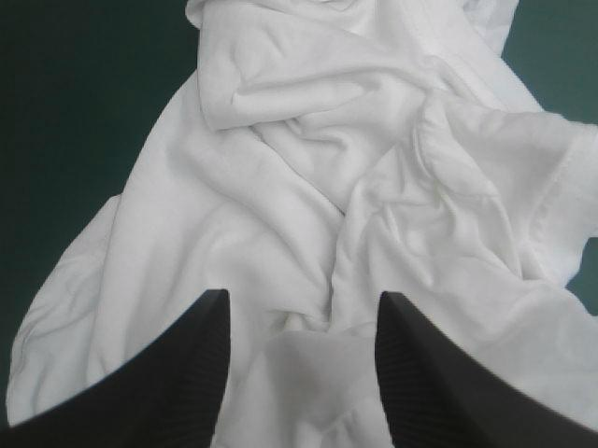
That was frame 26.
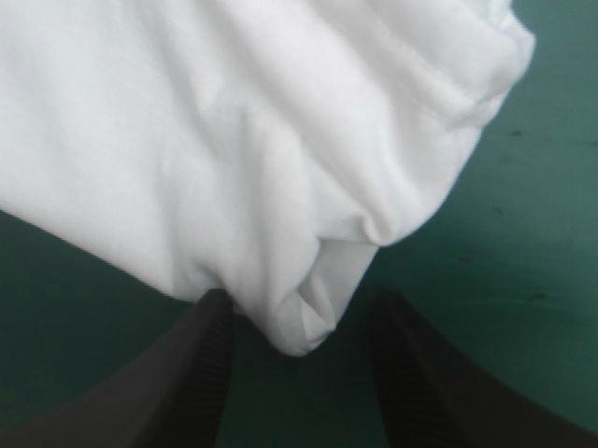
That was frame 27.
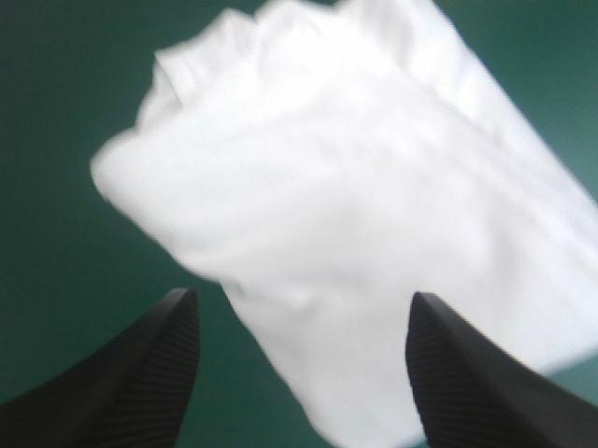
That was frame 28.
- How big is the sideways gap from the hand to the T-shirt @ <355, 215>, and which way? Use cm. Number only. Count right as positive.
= +3.0
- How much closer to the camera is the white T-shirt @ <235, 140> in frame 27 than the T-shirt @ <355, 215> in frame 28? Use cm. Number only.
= 14.0
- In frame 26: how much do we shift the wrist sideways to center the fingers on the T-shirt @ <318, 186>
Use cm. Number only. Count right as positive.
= +0.8
